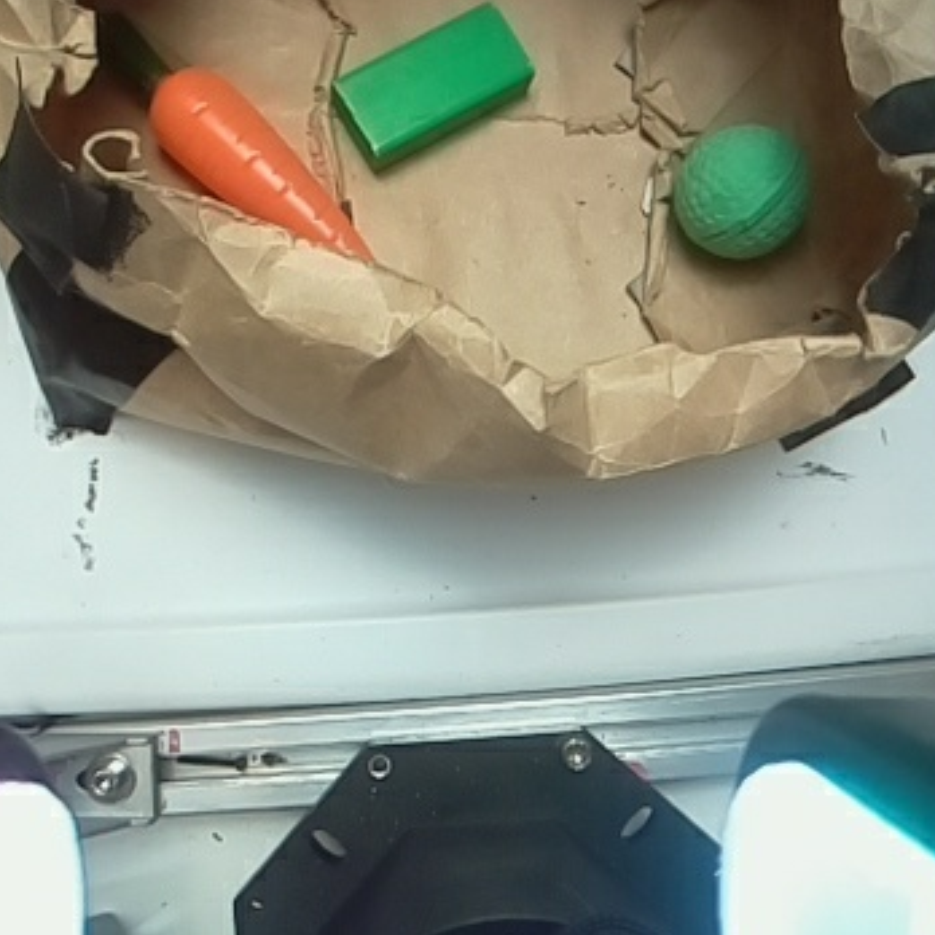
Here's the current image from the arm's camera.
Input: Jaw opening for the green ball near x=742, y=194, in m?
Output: 0.040 m
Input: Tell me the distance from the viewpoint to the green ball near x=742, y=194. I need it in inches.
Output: 10.4 in
